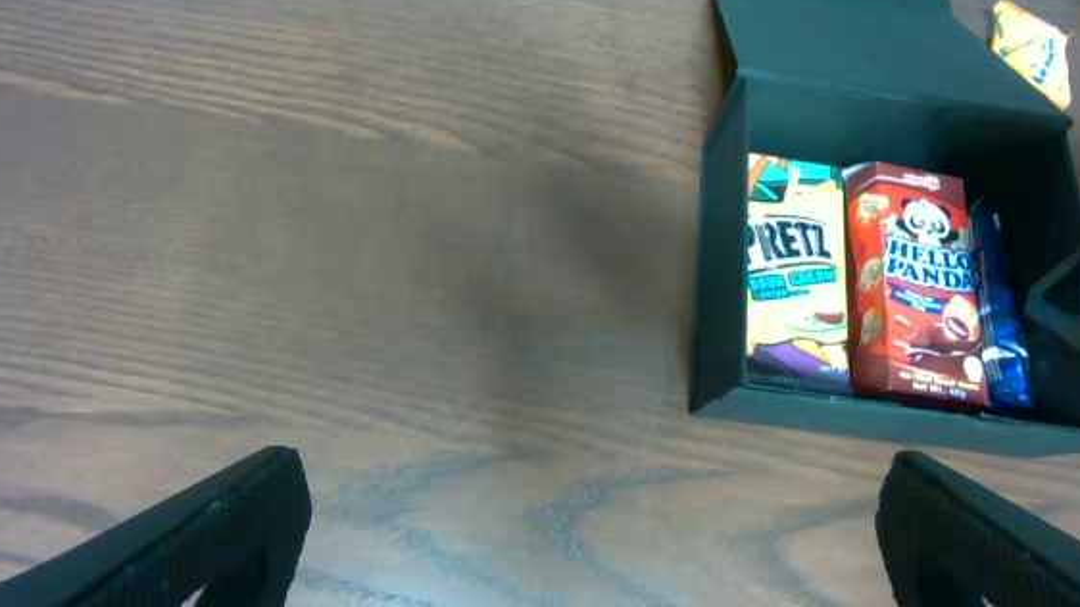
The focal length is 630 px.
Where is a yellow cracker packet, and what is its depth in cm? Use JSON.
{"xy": [1030, 43], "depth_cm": 46.3}
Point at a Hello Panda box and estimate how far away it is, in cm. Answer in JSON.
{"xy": [915, 335], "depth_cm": 33.2}
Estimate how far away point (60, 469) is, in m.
0.312
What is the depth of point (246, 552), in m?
0.081
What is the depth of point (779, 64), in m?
0.361
